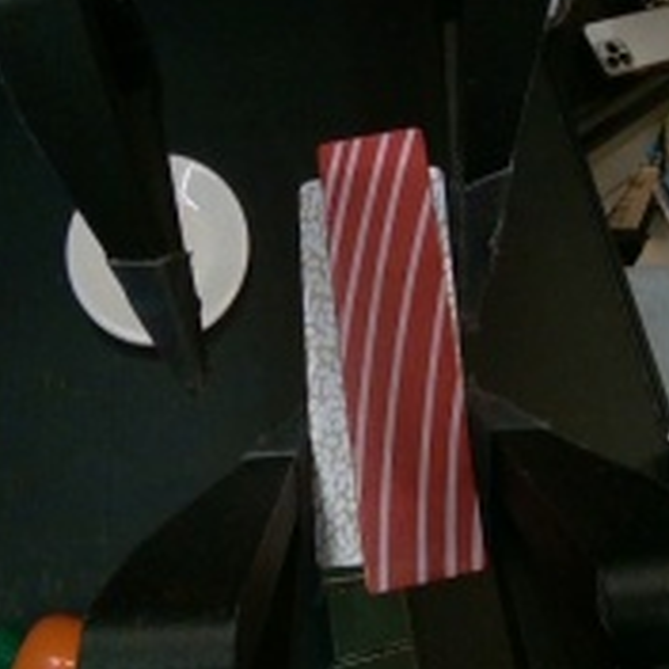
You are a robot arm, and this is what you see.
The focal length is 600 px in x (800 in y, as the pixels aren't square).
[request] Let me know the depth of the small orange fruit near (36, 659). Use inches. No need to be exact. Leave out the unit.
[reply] 10
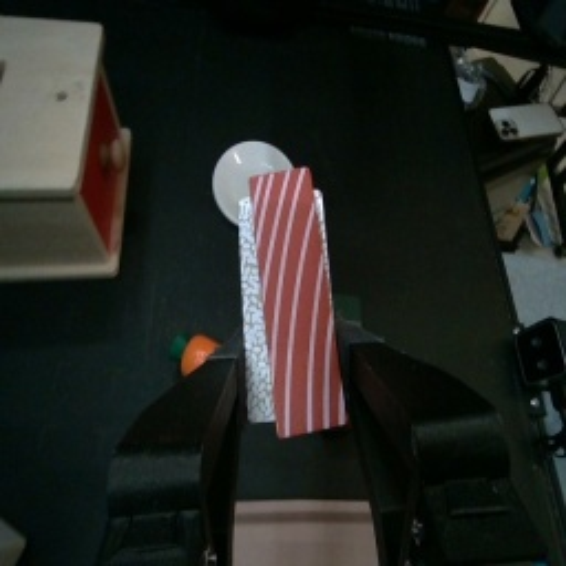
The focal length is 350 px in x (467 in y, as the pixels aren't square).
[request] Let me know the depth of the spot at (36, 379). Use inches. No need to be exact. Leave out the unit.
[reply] 13
